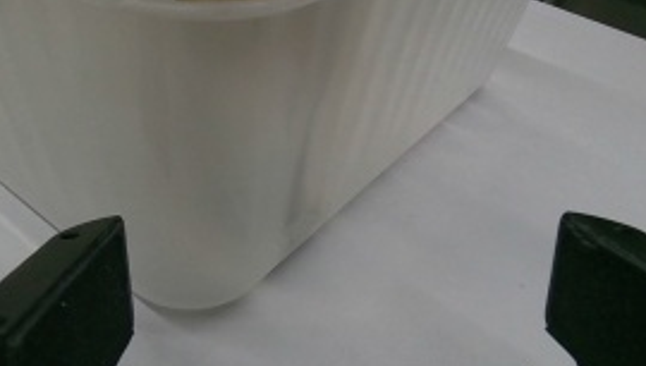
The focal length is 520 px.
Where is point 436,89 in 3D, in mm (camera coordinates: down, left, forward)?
(-34, -41, 195)

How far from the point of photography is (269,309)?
150 mm

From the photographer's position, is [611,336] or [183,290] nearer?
[611,336]

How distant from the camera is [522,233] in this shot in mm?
196

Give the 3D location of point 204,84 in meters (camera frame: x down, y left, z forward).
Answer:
(-0.017, 0.020, 0.088)

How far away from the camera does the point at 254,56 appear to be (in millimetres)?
87

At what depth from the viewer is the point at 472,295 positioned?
0.168 meters

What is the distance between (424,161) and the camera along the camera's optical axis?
219 millimetres

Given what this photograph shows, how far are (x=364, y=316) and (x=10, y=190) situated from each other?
0.394 ft

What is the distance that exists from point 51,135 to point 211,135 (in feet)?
0.123

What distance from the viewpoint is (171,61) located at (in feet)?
0.274

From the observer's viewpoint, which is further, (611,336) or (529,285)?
(529,285)

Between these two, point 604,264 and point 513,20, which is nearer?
point 604,264

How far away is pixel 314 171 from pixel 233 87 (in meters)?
0.051

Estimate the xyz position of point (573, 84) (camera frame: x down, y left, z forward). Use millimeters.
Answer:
(-55, -140, 302)

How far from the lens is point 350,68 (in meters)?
0.121

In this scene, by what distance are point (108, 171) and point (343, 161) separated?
7.0 cm

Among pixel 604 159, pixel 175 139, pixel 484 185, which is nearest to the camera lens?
pixel 175 139

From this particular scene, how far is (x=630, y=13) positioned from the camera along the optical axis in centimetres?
145.8

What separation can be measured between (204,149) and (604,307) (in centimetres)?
7.1

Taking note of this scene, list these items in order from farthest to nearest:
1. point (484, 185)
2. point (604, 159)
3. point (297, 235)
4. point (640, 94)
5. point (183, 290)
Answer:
point (640, 94) → point (604, 159) → point (484, 185) → point (297, 235) → point (183, 290)

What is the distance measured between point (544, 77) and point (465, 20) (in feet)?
0.492

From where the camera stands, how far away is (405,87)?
163 millimetres
